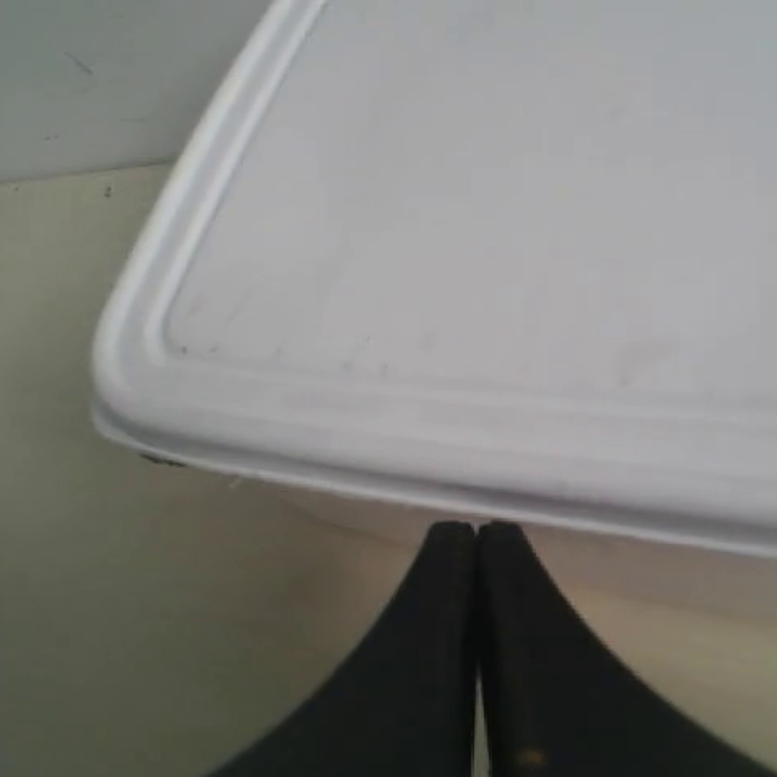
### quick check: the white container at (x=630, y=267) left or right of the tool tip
right

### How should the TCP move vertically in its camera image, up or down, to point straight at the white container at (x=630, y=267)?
up

